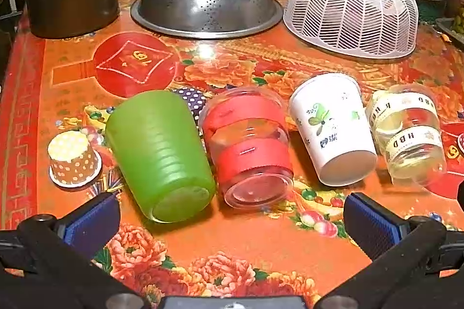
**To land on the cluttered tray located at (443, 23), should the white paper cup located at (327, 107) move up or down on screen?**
up

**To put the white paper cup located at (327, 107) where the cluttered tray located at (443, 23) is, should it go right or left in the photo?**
right

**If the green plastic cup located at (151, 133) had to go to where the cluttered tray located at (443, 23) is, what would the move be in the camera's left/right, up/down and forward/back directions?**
right: 46.7 centimeters / up: 18.6 centimeters / forward: 34.8 centimeters

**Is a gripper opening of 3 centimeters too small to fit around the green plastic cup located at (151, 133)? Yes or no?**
yes

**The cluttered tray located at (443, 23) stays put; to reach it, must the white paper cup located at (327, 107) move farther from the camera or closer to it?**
farther

